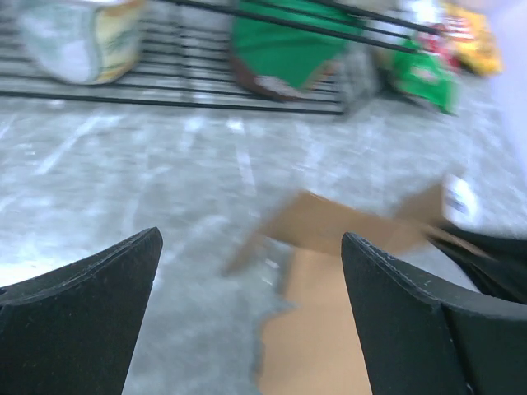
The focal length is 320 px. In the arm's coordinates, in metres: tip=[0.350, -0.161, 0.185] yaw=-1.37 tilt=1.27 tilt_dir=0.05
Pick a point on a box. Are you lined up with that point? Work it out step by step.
Box: at (314, 357)
Spot straight below the gripper: (174, 277)
Offset right in the image ≈ 0.151 m
Offset up in the image ≈ -0.071 m
Image right, in the arm's axes = (cos(yaw), sin(yaw)) = (cos(-1.37), sin(-1.37)) = (0.199, -0.980)
Image up, in the arm's axes = (-sin(yaw), cos(yaw)) = (0.980, 0.199)
Move = offset right * image right + offset up * image up = 0.151 * (0.199, -0.980) + (-0.071) * (0.980, 0.199) = (-0.040, -0.162) m
Goal = tip + move = (0.350, -0.161) + (-0.040, -0.162) = (0.310, -0.323) m
Distance to move = sqrt((-0.040)^2 + (-0.162)^2) = 0.167 m
Lined up (within 0.02 m)? 0.167 >= 0.02, so no
